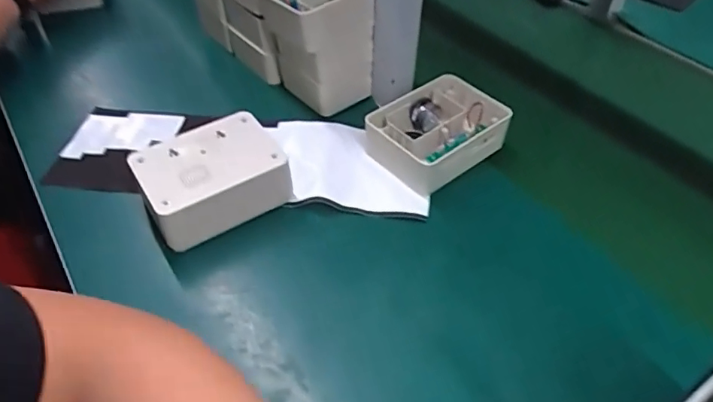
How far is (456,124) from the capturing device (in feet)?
2.001

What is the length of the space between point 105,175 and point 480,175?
1.381 feet

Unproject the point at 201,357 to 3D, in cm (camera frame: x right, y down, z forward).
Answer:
(-9.4, 9.5, 32.4)

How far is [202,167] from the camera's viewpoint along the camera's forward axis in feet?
1.803

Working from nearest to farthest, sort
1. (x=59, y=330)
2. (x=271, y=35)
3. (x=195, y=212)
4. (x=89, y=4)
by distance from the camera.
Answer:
(x=59, y=330) → (x=195, y=212) → (x=271, y=35) → (x=89, y=4)

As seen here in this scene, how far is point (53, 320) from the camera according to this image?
0.304 m

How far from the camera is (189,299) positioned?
50.0 centimetres

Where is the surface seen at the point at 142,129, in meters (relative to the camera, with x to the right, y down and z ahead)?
(-0.273, -0.091, 0.686)

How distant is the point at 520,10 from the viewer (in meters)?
0.884

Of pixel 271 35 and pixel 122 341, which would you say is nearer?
pixel 122 341

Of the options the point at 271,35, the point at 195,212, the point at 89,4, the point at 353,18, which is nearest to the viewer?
the point at 195,212

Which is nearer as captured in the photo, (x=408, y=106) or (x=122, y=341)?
(x=122, y=341)

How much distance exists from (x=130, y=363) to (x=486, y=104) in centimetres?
45.4

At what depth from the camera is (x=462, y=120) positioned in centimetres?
61.5

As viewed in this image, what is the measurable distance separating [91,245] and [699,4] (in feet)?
3.223

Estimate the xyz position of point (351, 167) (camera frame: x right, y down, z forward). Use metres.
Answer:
(-0.006, -0.039, 0.632)

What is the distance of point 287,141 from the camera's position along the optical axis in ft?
2.154

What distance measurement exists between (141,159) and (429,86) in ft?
1.099

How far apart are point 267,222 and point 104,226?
202 mm

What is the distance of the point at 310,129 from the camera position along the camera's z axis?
2.137ft

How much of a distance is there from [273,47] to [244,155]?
225 mm

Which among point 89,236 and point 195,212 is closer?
point 195,212

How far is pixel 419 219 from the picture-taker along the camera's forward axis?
556mm
